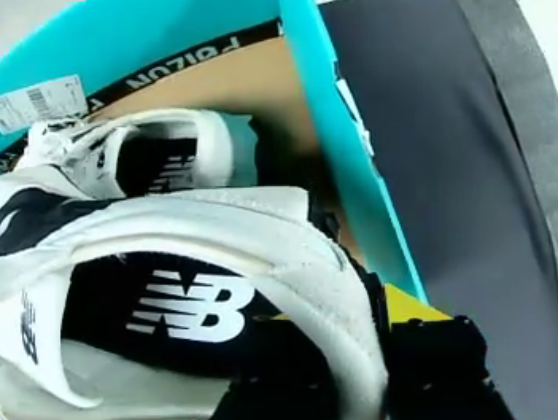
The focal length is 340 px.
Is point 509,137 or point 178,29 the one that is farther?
point 509,137

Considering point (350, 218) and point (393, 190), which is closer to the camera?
point (350, 218)

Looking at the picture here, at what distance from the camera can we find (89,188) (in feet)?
0.670

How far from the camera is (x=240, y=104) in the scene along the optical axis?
296 millimetres

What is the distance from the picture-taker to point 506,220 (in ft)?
0.924

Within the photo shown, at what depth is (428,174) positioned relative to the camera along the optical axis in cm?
28.9

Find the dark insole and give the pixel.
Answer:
(174, 312)

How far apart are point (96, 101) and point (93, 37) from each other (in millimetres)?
106

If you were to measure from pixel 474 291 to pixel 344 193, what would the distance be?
0.176m

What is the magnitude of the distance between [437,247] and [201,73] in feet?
0.924

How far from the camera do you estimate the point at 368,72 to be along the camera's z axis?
29.2 centimetres

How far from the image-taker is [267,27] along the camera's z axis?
10.47 inches

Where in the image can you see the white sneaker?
(23,360)

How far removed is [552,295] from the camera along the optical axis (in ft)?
0.912

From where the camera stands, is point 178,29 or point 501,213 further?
point 501,213

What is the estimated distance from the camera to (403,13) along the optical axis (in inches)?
11.24

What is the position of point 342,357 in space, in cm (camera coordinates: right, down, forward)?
(1.3, 3.6, 7.4)

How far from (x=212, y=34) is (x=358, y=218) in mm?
190

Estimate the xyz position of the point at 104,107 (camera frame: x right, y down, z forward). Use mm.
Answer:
(-192, -97, 309)
